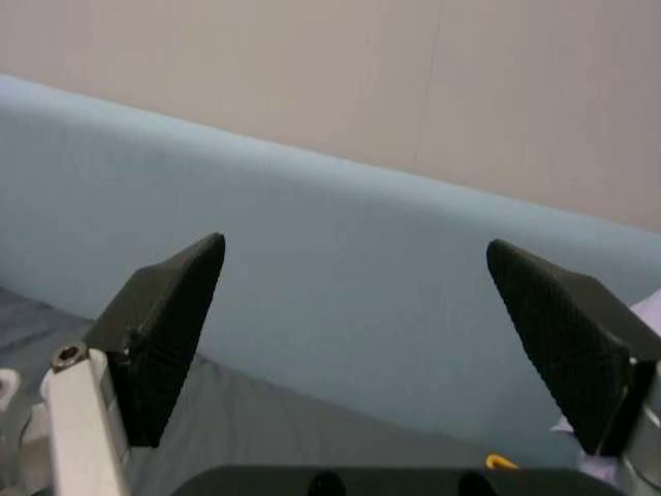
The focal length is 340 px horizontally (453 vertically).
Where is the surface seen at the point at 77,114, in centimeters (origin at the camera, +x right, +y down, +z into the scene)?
(-52.6, -21.6, 71.0)

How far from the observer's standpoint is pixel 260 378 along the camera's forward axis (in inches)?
29.21

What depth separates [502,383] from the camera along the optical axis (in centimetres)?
66.6

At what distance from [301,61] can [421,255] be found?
39.7 cm

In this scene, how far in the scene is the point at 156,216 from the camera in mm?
712

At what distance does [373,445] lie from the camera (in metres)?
0.608

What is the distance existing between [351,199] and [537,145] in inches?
15.63

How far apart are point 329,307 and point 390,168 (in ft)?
0.867

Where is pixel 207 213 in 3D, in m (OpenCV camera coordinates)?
(-0.246, -0.057, 0.695)

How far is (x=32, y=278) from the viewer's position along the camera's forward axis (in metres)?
0.784

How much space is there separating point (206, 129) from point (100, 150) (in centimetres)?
22.2

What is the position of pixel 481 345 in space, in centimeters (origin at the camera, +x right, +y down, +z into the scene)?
(30.6, 14.0, 65.9)

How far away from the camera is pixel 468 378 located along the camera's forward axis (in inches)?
26.58

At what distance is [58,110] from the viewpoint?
0.713m

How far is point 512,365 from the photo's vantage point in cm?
65.6

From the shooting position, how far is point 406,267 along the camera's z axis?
0.654 m

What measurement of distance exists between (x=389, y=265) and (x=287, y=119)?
0.332 metres

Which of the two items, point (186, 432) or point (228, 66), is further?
point (228, 66)

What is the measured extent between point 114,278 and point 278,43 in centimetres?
53.2

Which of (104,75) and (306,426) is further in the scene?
(104,75)
